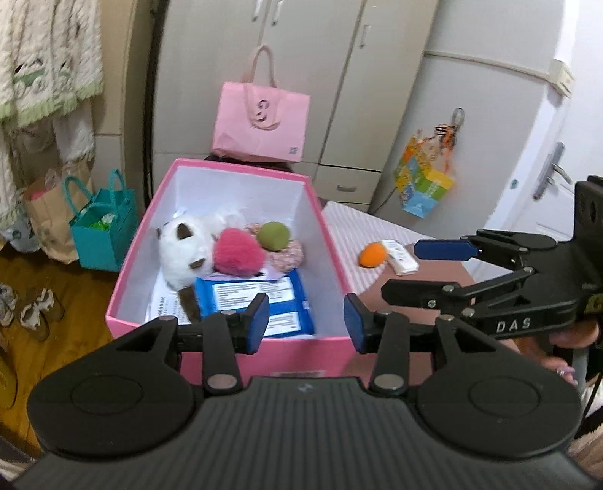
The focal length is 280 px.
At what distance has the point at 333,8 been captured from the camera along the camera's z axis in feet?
2.537

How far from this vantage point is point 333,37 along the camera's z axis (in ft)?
2.808

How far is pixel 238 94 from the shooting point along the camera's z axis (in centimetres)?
86.3

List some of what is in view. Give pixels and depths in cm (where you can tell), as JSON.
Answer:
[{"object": "pink box", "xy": [263, 352]}, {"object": "blue packet", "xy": [281, 306], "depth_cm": 31.9}]

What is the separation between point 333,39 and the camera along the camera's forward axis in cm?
86.1

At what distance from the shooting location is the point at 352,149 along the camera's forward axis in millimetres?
1208

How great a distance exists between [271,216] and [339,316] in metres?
0.243

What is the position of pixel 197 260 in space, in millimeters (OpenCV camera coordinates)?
(-114, 17, 298)

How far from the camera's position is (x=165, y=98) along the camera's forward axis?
2.771 feet

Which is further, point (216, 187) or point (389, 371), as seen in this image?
point (216, 187)

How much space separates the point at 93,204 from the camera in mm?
840

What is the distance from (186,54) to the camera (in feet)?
2.504

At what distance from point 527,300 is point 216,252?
0.983ft

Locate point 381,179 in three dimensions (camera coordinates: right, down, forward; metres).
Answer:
(0.414, -0.338, 1.405)

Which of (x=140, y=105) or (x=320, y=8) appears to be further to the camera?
(x=140, y=105)

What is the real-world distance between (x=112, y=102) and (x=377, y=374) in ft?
4.168

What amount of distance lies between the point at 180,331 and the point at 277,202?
37.0 centimetres

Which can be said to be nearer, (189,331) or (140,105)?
(189,331)
